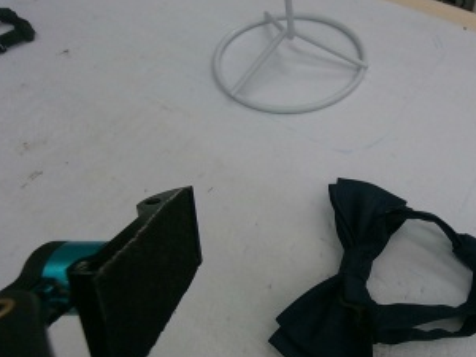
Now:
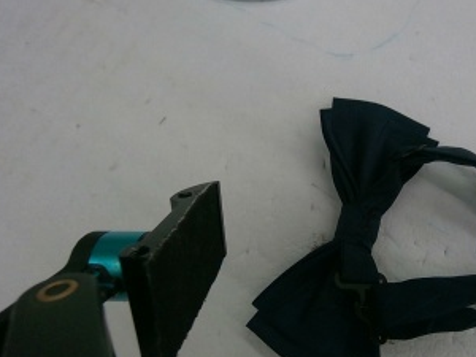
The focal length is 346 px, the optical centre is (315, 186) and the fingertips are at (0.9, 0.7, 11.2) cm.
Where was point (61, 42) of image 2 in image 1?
[140, 133]
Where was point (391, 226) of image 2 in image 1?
[380, 270]
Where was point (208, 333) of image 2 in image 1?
[235, 350]
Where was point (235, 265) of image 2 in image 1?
[260, 297]
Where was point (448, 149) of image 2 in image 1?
[419, 212]
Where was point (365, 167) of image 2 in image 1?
[361, 223]
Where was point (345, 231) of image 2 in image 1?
[346, 267]
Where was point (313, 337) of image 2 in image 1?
[321, 348]
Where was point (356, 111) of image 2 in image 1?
[354, 186]
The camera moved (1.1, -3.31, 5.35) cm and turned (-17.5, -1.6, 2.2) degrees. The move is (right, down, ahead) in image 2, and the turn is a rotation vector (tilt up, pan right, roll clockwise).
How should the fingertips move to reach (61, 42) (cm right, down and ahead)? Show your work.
Match in image 1: (140, 133)
Lens distortion: small
With the camera's turn undone = (140, 133) rotated by (17.5, 1.6, -2.2) degrees = (132, 25)
Shift in x = 132 − 61 = 71 px
Pixels from centre = 132 − 315 = -183 px
Depth = (focal length × move right − pixels from centre × move ahead) ÷ shift = (346 × 1.1 − (-183) × 5.35) ÷ 71 = (380.6 − (-979.05)) ÷ 71 = 1359.65 ÷ 71 = 19.2 cm
Right of the camera ≈ -14.3 cm
Down from the camera ≈ -8.1 cm
From the fingertips = (right, down, depth) − fingertips = (-14.3, -8.1, 19.2) − (0.9, 0.7, 11.2) = (-15.2, -8.8, 8.0) cm
Is that point where the fingertips would close? no
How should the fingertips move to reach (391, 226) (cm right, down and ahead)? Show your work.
Match in image 1: (380, 270)
Lens distortion: small
With the camera's turn undone = (380, 270) rotated by (17.5, 1.6, -2.2) degrees = (389, 160)
Shift in y = 160 − 226 = -66 px
Pixels from centre = 160 − 186 = -26 px
Depth = (focal length × move down − pixels from centre × move ahead) ÷ shift = (346 × (-3.31) − (-26) × 5.35) ÷ (-66) = (-1145.26 − (-139.1)) ÷ (-66) = -1006.16 ÷ (-66) = 15.2 cm
Right of the camera = (x − centre x) × depth ÷ focal length = (391 − 315) × 15.2 ÷ 346 = 3.3 cm
Down from the camera = (y − centre y) × depth ÷ focal length = (226 − 186) × 15.2 ÷ 346 = 1.8 cm
From the fingertips = (right, down, depth) − fingertips = (3.3, 1.8, 15.2) − (0.9, 0.7, 11.2) = (2.4, 1.1, 4.0) cm
Is that point where the fingertips would close? no
